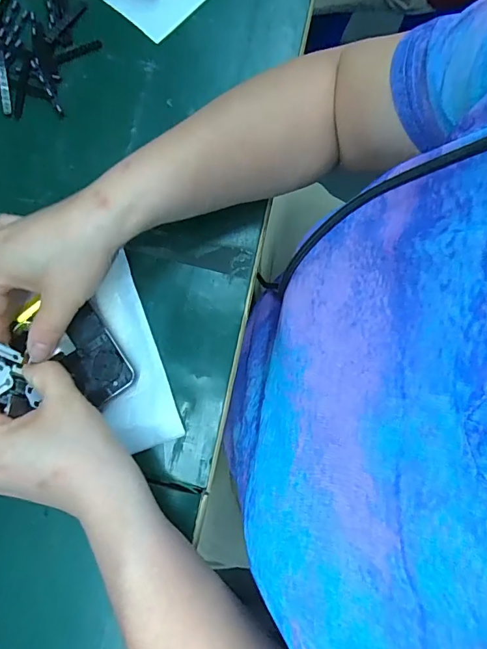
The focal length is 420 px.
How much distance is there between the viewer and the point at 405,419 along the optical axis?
19.5cm

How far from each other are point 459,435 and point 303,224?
415 millimetres

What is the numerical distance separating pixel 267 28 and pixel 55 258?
322mm

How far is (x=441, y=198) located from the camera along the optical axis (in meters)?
0.199

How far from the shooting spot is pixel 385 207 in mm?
226

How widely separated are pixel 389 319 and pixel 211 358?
0.577 feet

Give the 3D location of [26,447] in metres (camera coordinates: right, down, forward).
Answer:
(-0.130, 0.073, 0.251)

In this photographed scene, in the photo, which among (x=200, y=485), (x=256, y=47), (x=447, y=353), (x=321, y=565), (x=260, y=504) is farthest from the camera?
(x=256, y=47)

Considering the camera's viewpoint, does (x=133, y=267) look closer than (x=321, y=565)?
No

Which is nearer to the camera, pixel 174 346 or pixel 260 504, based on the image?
pixel 260 504

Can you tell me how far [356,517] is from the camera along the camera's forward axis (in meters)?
0.195

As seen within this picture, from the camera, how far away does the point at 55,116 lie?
37.2 centimetres

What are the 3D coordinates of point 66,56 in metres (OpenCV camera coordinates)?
(-0.168, -0.254, 0.376)

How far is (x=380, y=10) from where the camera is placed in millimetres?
743

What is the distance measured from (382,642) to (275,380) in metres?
0.132

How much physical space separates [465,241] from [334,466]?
4.62 inches

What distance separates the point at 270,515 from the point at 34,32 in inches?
18.08

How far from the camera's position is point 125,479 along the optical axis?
10.89 inches

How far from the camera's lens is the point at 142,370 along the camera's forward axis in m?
0.340

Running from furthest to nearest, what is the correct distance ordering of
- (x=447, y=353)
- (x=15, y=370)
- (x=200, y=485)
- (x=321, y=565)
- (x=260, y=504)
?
(x=200, y=485) > (x=15, y=370) > (x=260, y=504) > (x=321, y=565) > (x=447, y=353)

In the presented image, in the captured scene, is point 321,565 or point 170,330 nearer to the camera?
point 321,565

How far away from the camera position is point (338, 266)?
0.800 feet

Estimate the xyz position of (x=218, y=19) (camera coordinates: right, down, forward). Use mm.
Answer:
(-25, -302, 398)
